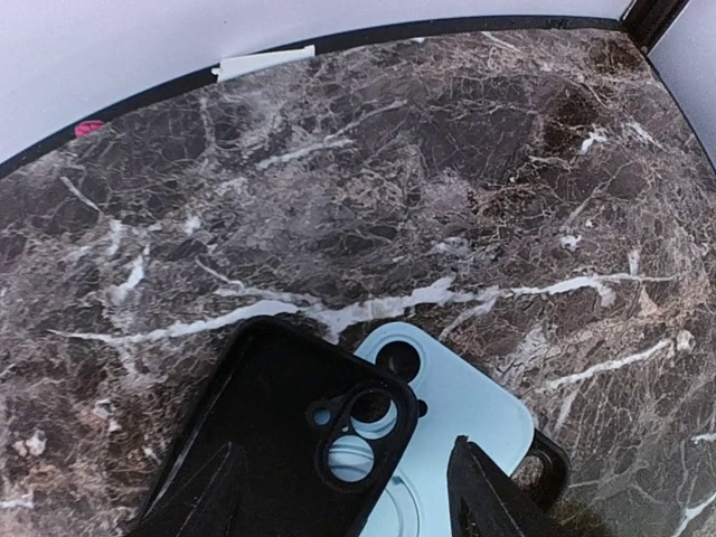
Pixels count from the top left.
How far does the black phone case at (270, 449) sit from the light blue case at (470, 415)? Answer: About 7.3 centimeters.
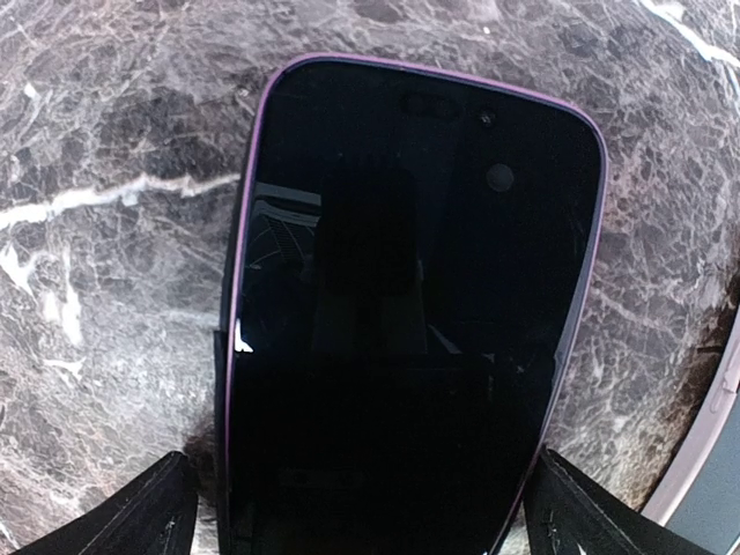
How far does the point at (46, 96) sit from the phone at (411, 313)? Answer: About 12.2 centimeters.
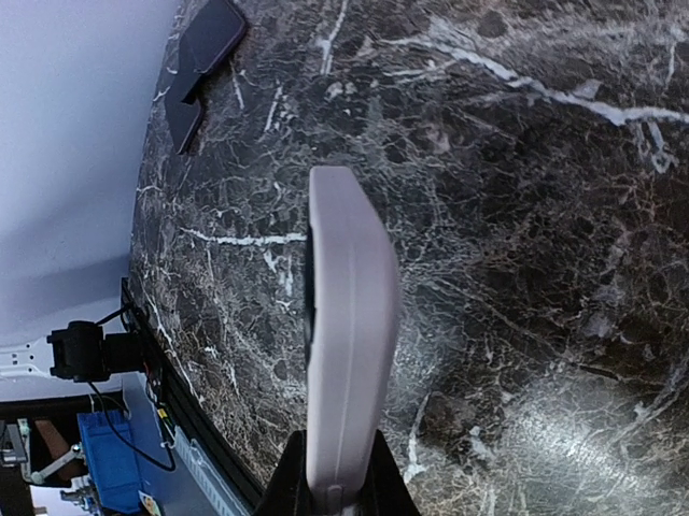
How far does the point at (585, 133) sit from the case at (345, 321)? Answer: About 13.6 centimeters.
